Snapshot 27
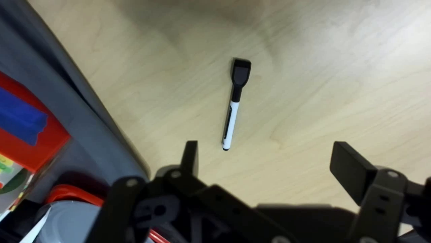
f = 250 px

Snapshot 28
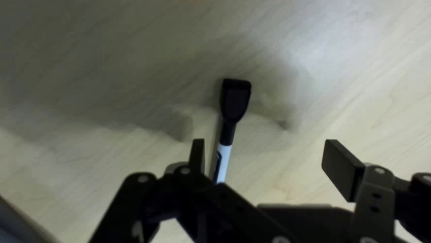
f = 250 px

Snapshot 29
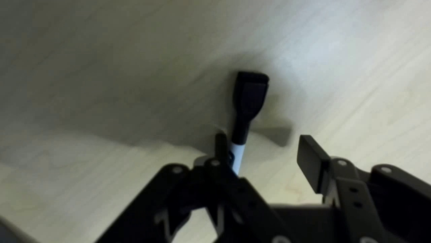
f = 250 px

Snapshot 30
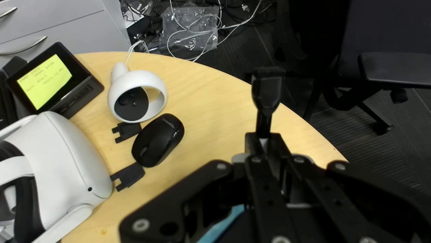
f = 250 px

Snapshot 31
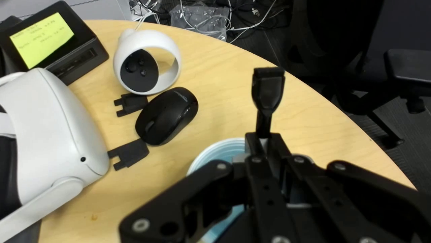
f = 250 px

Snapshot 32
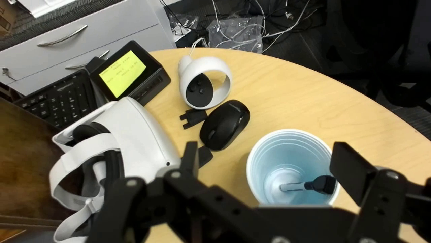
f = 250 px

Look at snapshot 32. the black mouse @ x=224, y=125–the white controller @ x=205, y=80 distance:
9.9 cm.
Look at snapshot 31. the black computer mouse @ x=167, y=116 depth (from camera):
33.0 cm.
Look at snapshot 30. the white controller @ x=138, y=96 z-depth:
42.2 cm.
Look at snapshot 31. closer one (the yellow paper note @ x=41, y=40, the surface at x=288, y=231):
The surface at x=288, y=231.
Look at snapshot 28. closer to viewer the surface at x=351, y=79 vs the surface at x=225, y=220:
The surface at x=225, y=220.
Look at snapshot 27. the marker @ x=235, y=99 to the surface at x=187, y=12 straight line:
10.3 cm.
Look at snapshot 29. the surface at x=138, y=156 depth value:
16.0 cm.
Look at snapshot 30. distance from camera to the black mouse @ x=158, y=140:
38.7 cm.
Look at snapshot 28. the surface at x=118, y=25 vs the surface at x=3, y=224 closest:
The surface at x=118, y=25.
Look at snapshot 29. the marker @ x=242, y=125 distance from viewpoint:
15.5 cm.
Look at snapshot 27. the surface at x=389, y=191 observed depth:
9.5 cm.
